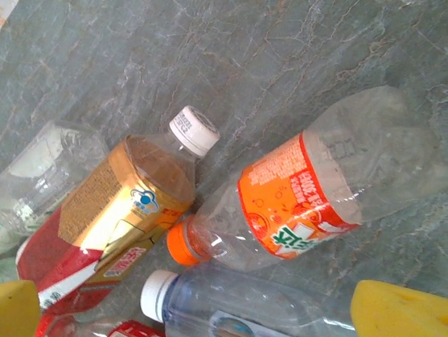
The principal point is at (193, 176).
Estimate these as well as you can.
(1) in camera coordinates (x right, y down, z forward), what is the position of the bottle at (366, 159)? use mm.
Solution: (72, -7, 130)
